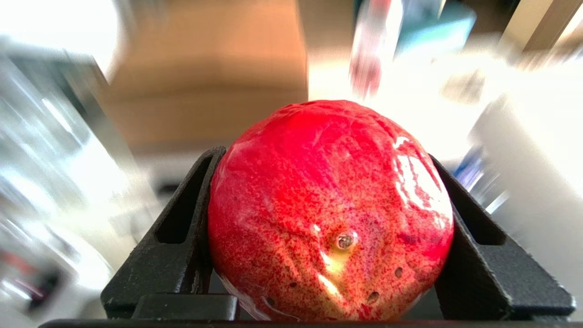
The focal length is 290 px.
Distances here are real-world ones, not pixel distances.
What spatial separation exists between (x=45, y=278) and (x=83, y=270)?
40mm

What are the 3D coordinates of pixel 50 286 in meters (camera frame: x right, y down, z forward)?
(-0.279, 0.141, 0.340)

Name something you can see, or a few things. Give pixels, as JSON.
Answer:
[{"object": "smooth red fruit", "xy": [330, 214]}]

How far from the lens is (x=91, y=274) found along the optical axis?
35.1 cm

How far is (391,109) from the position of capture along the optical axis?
0.567 metres

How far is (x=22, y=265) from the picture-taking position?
13.94 inches

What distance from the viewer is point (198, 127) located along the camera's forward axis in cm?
46.1

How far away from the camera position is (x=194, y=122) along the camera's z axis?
459 millimetres

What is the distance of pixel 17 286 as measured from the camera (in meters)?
0.339

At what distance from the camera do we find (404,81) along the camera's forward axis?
630mm

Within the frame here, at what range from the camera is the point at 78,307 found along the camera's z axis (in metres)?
0.326

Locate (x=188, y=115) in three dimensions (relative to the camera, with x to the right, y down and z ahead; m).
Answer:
(-0.161, -0.076, 0.461)
